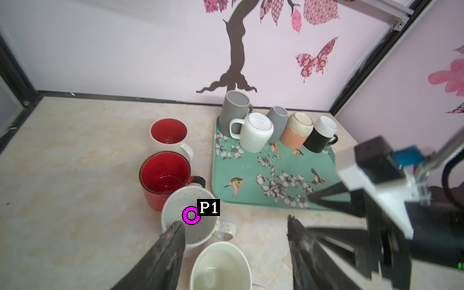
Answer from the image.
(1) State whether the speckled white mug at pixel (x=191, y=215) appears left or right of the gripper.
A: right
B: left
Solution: B
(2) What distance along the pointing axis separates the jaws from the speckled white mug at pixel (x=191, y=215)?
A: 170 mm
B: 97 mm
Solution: A
